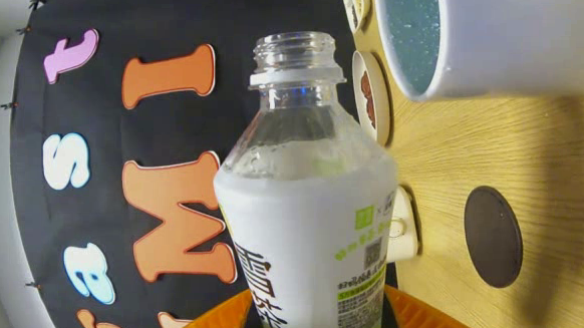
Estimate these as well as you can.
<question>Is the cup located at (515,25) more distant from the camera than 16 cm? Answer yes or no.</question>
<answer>No.</answer>
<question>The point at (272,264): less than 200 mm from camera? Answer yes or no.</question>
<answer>Yes.</answer>
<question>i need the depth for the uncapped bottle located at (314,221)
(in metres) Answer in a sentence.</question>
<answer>From the viewpoint of this photo, the uncapped bottle located at (314,221) is 0.083 m away.</answer>
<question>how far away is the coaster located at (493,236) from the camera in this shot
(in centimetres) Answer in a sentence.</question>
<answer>The distance from the camera to the coaster located at (493,236) is 21.9 cm.</answer>
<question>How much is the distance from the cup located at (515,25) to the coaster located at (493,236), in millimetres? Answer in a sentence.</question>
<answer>In the real scene, the cup located at (515,25) and the coaster located at (493,236) are separated by 209 mm, point to point.</answer>
